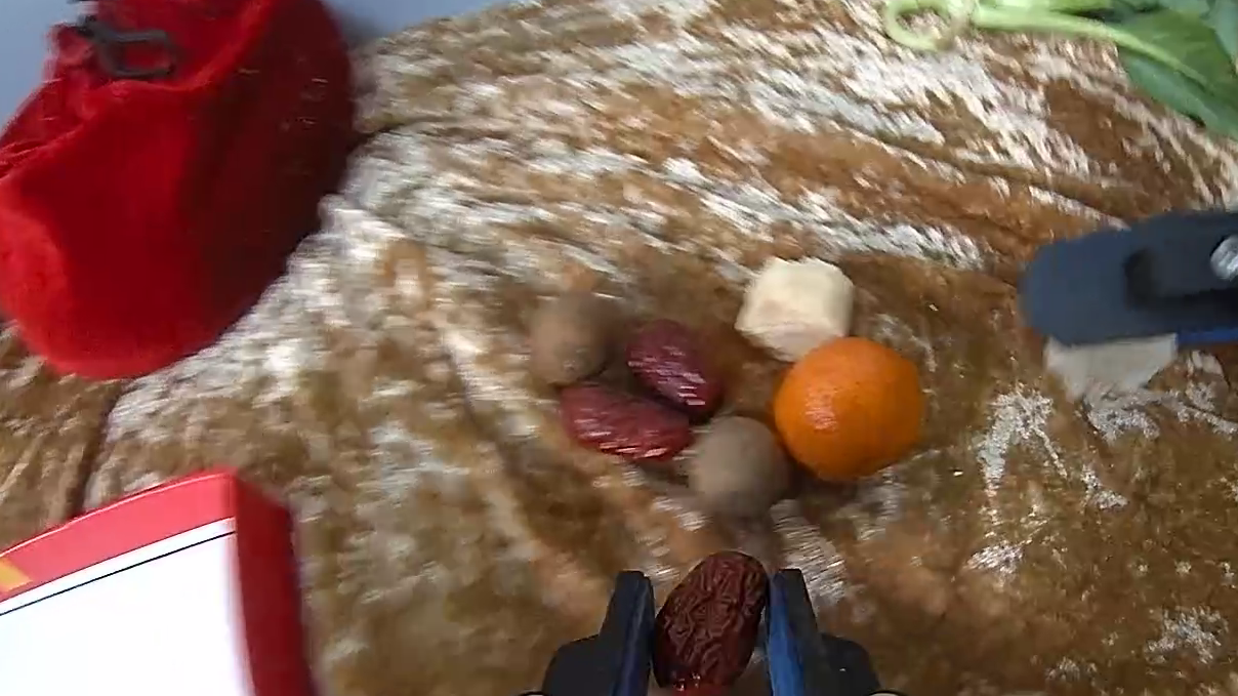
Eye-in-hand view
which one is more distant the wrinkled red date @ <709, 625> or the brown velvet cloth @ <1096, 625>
The brown velvet cloth
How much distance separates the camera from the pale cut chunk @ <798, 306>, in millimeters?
145 millimeters
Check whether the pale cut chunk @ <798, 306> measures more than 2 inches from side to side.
No
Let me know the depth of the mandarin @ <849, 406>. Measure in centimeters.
13.1 centimeters
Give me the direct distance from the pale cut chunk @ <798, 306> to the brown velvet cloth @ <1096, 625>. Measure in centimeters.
11.1 centimeters
